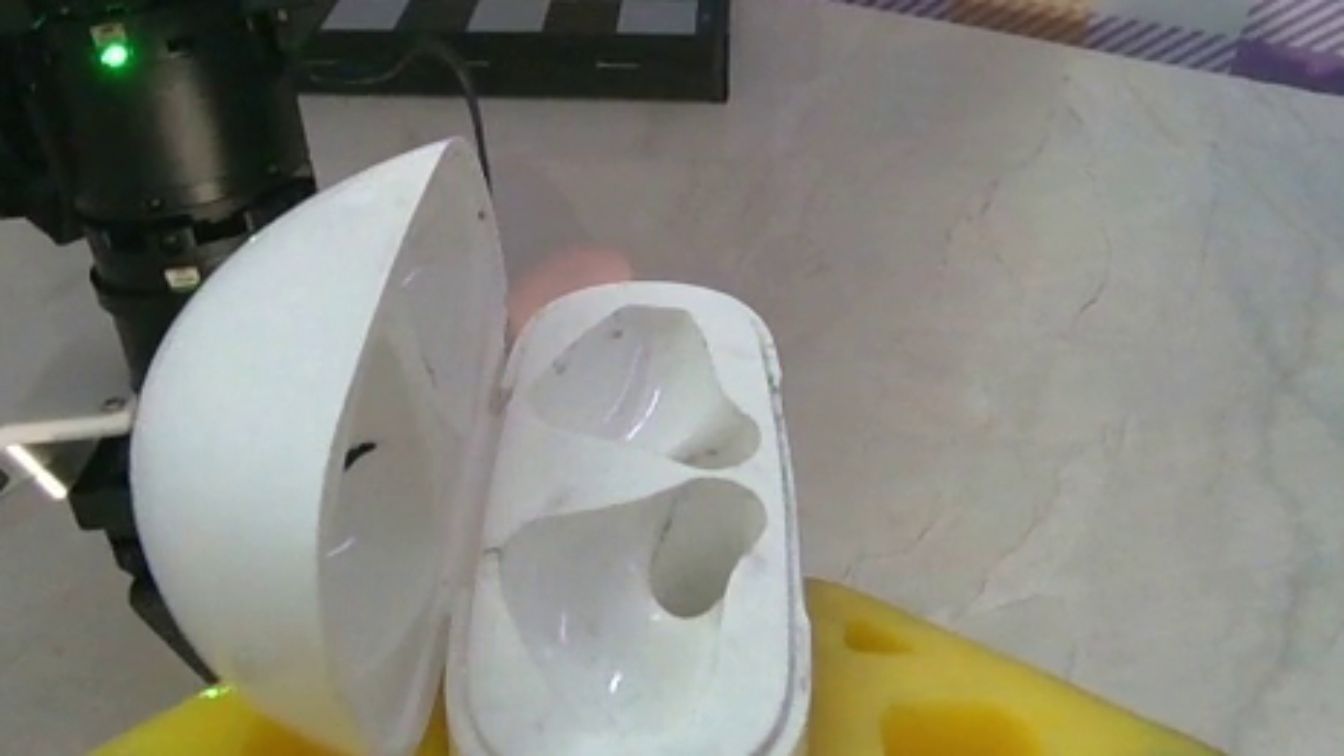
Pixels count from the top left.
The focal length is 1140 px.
(1) Let me know the length of the lid.
Solution: It comes to about 3.2 cm.
(2) i need the depth for the lid
Solution: That's 5.5 cm.
(3) Depth reading at the white plastic charging case?
Solution: Approximately 6.2 cm.
